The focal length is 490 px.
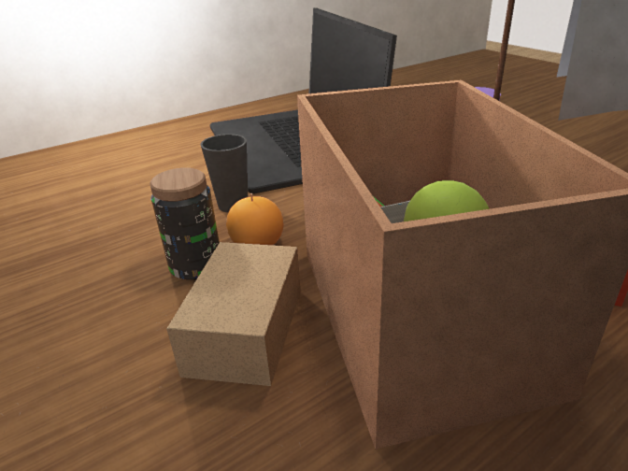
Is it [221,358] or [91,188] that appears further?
[91,188]

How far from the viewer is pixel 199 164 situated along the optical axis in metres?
0.937

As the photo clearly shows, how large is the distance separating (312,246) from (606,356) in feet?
1.119

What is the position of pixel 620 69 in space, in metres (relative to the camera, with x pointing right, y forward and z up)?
(0.419, 0.645, 0.227)

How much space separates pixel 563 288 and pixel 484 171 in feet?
0.696

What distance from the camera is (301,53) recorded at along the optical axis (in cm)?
129.3

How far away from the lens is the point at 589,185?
381 mm

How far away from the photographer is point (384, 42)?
2.617ft

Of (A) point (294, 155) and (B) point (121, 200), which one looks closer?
(B) point (121, 200)

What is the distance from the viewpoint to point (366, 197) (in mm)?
335

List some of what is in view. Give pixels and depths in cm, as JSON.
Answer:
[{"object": "box", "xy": [237, 314], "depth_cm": 46.9}, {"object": "jar", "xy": [184, 220], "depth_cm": 57.7}, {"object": "cup", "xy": [226, 168], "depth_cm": 72.7}]

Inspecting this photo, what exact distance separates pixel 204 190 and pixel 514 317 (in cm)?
37.7

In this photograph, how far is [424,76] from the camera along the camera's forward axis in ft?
4.666

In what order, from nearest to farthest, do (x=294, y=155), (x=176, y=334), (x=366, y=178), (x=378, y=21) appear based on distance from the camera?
(x=176, y=334) < (x=366, y=178) < (x=294, y=155) < (x=378, y=21)

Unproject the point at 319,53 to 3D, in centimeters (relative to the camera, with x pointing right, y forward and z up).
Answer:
(1.2, 106.1, 39.7)

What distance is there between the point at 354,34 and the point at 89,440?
2.511ft

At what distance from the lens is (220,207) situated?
2.555ft

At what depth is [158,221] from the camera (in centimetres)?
59.1
